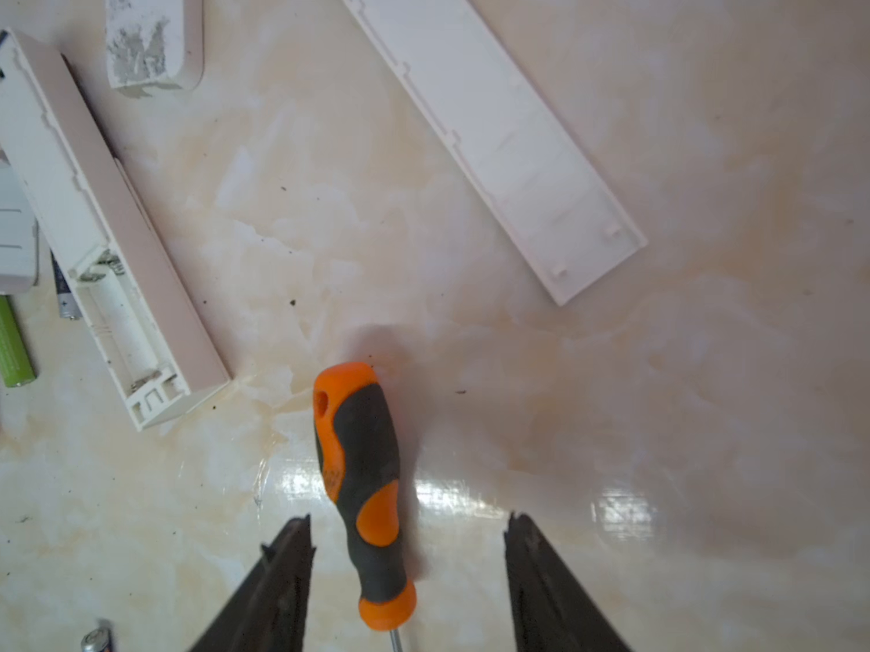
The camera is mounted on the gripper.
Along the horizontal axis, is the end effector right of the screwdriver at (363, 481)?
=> yes
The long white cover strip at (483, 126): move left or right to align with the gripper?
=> left
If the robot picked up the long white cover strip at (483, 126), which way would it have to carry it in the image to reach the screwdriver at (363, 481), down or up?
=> down
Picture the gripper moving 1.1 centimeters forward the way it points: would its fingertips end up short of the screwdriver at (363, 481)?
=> yes
